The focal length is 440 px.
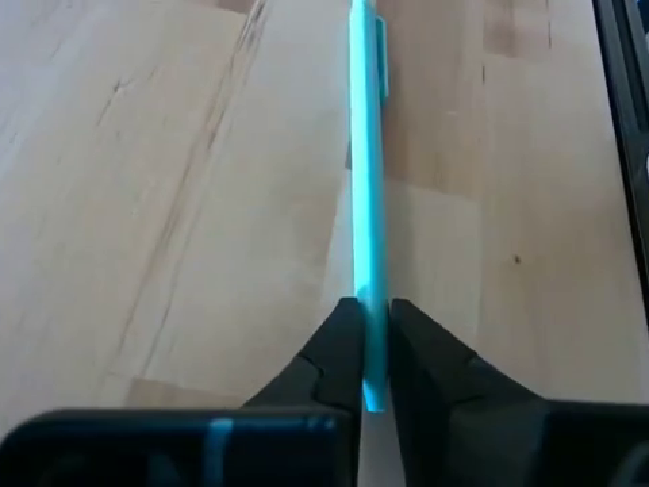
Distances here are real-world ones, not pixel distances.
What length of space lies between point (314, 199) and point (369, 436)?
56 mm

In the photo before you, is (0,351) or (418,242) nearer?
(0,351)

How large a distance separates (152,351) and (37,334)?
0.075ft

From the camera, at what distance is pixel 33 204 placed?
99mm

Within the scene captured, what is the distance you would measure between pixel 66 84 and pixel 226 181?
0.049 metres

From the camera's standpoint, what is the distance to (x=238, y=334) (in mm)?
94

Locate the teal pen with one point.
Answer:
(365,203)

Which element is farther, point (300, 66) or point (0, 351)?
point (300, 66)

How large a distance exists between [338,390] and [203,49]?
0.336 ft

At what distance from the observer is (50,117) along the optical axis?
0.109 m

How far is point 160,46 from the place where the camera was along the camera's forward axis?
12.1cm

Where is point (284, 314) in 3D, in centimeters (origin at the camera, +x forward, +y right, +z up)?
(9.7, -0.9, -1.6)

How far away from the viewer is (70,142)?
107 mm

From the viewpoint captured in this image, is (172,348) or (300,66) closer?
(172,348)

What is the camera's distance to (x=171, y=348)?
0.298 ft

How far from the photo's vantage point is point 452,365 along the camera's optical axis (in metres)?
0.070

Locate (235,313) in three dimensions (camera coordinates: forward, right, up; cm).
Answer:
(9.5, -1.9, -1.5)

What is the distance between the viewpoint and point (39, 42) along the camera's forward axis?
0.384ft
